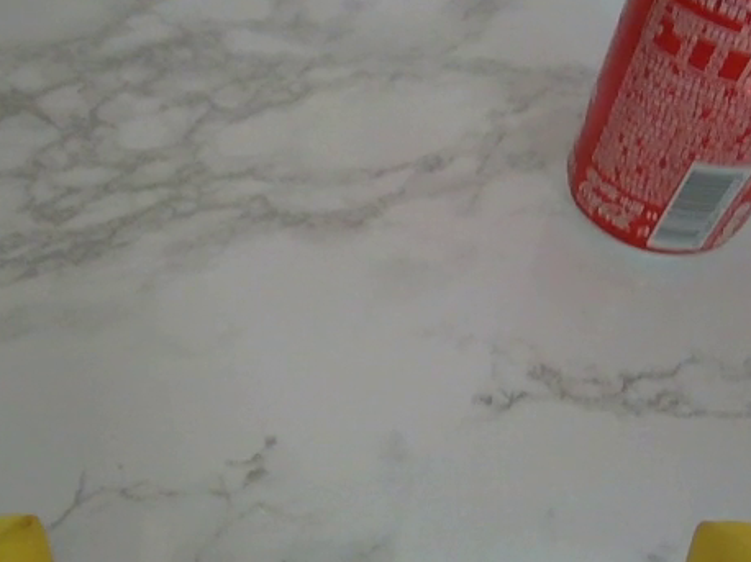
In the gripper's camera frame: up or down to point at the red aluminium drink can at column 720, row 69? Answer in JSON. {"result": "up"}
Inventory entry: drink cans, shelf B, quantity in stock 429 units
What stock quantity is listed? The listed stock quantity is 429 units.
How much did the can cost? I can't tell the can's price from the photo.
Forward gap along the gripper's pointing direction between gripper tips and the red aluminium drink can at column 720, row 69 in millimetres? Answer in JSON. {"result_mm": 108}
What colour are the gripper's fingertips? Yellow
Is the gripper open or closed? The gripper is open.
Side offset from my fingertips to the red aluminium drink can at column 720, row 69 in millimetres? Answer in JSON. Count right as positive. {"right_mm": 91}
